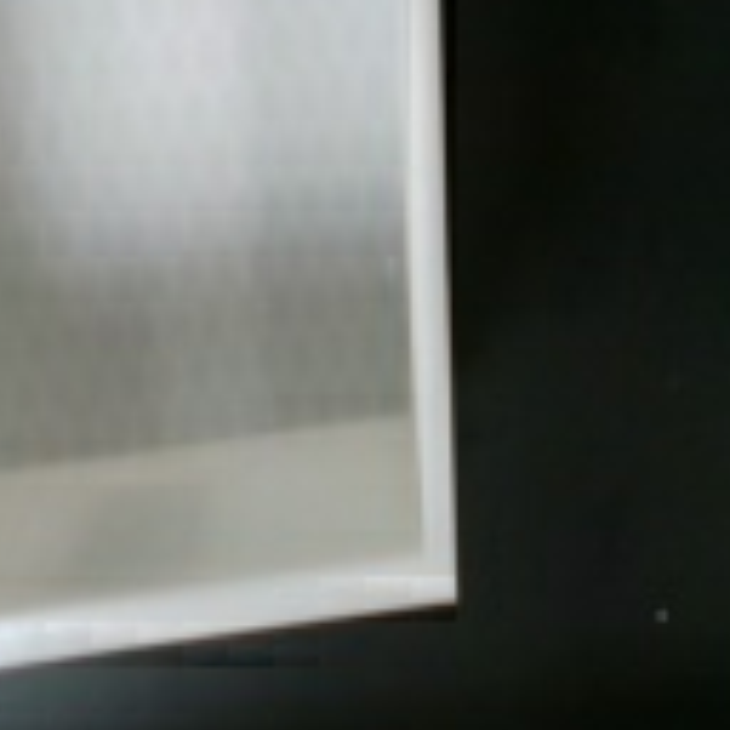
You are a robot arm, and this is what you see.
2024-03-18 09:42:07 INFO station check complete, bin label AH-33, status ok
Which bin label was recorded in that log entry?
The bin label recorded was AH-33.

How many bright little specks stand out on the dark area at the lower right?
Just one

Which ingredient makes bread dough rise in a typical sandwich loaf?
Yeast

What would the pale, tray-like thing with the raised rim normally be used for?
It would normally be used for holding or carrying things.

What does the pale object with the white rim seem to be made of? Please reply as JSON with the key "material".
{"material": "plastic"}

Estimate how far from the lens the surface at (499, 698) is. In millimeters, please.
191 millimetres

